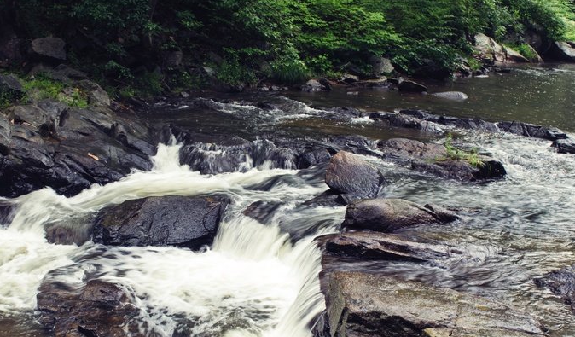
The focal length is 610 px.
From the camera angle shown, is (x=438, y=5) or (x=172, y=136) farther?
(x=438, y=5)

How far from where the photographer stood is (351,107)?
17.6 metres

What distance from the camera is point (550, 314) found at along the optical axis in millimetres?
6267

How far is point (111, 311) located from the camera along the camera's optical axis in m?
7.14

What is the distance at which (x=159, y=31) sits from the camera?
16097mm

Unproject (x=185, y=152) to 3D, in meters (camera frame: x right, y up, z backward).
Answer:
(-2.21, 0.35, -13.02)

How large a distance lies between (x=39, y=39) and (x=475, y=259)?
1247cm

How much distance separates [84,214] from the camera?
398 inches

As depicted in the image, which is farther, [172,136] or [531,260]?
[172,136]

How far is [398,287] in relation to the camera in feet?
21.5

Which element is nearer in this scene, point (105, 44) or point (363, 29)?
point (105, 44)

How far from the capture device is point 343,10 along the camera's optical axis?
2169cm

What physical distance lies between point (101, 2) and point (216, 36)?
500 cm

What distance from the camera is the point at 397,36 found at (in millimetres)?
22006

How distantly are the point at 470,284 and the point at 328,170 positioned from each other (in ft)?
13.8

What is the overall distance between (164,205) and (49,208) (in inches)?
87.0

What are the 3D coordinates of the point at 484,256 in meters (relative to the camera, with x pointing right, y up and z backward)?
(2.54, -1.13, -7.93)

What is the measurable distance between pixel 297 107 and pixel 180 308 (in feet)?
33.6

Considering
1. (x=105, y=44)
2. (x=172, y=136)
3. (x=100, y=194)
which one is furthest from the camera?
(x=105, y=44)

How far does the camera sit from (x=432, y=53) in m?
22.5

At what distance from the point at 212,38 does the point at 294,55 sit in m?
3.13

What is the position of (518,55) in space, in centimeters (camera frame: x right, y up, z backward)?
(1075, 526, -2889)

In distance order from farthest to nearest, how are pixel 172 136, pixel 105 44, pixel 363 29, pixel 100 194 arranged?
pixel 363 29, pixel 105 44, pixel 172 136, pixel 100 194
